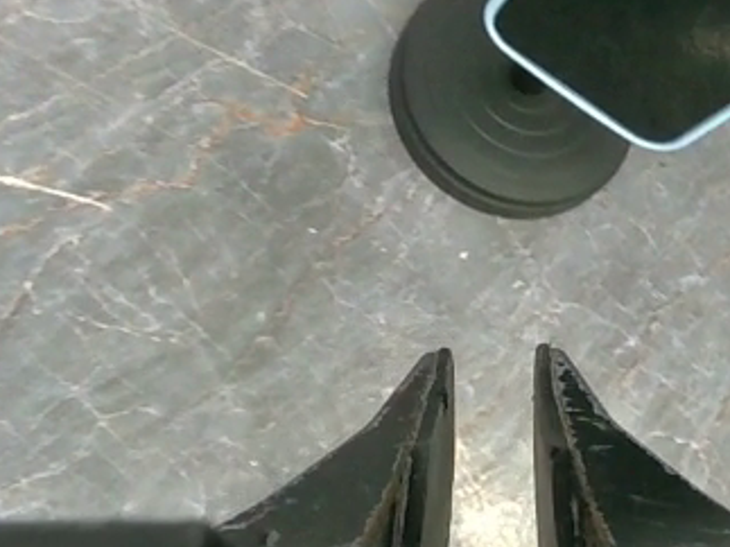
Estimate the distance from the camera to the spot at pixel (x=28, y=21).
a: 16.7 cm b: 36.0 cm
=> b
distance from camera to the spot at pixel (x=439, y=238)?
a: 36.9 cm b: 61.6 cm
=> a
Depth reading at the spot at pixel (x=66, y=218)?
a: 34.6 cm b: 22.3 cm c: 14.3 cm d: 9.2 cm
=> a
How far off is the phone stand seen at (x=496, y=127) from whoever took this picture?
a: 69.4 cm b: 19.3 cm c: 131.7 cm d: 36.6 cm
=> d
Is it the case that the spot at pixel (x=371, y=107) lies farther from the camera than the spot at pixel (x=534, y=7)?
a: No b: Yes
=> b
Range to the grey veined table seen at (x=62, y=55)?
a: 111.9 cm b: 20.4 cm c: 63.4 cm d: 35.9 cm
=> d
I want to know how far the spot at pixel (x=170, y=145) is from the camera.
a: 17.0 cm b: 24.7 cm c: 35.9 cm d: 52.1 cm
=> c
